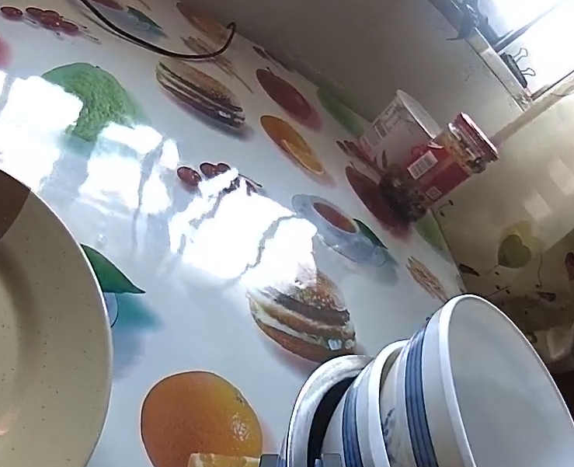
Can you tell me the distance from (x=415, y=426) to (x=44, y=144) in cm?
23.8

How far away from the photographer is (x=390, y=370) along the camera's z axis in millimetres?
130

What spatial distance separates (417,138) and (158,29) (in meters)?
0.311

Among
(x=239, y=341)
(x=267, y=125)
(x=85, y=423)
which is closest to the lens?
(x=85, y=423)

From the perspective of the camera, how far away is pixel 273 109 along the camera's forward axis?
0.492 meters

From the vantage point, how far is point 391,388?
0.395 feet

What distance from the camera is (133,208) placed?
0.258 meters

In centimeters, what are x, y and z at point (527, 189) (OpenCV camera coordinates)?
(35.0, -8.1, 64.5)

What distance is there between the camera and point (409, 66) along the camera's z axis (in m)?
0.668

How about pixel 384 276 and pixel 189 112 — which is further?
pixel 384 276

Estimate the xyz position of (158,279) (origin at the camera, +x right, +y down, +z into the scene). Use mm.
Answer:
(-66, 22, 238)

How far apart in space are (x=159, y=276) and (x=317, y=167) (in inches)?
10.21

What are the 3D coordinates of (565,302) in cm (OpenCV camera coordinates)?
(47.9, 9.6, 71.9)

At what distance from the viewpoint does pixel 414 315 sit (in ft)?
1.360

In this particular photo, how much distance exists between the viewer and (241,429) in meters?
0.213

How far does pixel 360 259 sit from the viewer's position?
404 mm

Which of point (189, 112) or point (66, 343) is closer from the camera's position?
point (66, 343)

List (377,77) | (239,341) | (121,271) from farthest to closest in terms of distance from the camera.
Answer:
1. (377,77)
2. (239,341)
3. (121,271)

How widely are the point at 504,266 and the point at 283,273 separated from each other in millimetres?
479

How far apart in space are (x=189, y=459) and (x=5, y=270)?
10.9cm

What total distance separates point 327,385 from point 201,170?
0.221 meters

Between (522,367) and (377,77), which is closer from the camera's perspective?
(522,367)

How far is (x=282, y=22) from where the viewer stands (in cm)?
59.6
